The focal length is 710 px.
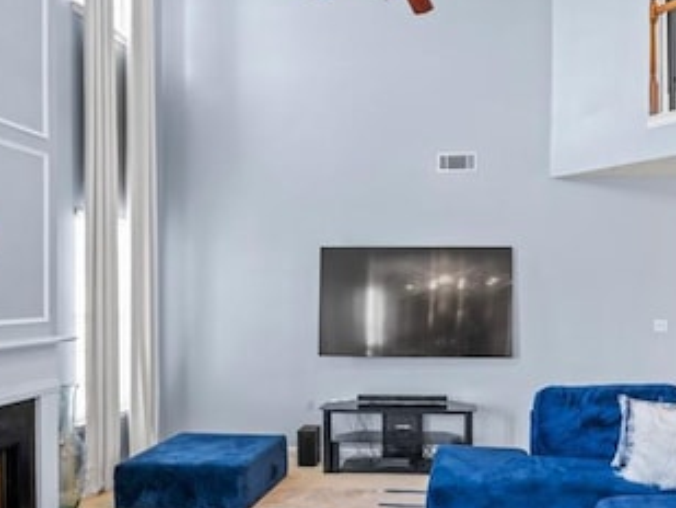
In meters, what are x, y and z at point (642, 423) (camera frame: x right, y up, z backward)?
(1.53, -0.85, -3.37)

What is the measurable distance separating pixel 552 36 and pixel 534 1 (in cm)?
33

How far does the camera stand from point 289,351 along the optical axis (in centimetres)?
597

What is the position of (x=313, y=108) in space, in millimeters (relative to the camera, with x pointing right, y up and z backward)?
(-172, 1193, -6049)

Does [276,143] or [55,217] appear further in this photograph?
[276,143]

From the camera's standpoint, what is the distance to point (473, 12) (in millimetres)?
5830

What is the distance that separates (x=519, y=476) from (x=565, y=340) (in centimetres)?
242

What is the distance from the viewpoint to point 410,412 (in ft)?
17.8

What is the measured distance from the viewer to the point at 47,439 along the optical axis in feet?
13.9

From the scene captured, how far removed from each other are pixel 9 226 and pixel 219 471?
71.5 inches

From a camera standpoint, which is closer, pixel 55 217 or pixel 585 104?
pixel 55 217

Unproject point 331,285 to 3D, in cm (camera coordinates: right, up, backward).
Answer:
(-3, -27, -584)

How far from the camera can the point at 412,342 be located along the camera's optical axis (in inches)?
222

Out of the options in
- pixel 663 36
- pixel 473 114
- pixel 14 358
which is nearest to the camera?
pixel 14 358

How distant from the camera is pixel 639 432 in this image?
3.36m

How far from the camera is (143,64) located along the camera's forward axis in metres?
5.64

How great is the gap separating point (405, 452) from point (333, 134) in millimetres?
2649

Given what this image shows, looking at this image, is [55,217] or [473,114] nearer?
[55,217]

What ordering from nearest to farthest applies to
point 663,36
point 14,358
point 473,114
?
1. point 14,358
2. point 663,36
3. point 473,114

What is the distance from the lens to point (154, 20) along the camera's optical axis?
20.0 ft

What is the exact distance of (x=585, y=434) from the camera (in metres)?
3.77

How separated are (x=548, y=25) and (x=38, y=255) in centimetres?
412

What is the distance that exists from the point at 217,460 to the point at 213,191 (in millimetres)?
2459
